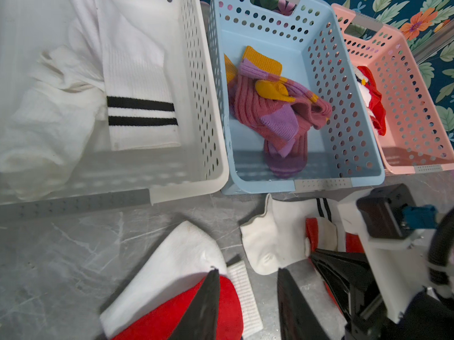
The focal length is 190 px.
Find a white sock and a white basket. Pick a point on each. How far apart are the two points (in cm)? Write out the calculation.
White sock: at (142, 122), depth ≈ 21.6 cm
White basket: at (188, 170), depth ≈ 23.6 cm
Difference across the image ≈ 6.8 cm
Depth difference = 23.6 - 21.6 = 2.0 cm
Total distance = sqrt(difference across the image^2 + depth difference^2) = sqrt(6.8^2 + 2.0^2) = 7.1 cm
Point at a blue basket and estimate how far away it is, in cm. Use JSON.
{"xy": [299, 39], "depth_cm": 36.3}
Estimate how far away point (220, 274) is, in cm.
20.9
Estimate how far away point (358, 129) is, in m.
0.279
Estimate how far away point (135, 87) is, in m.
0.206
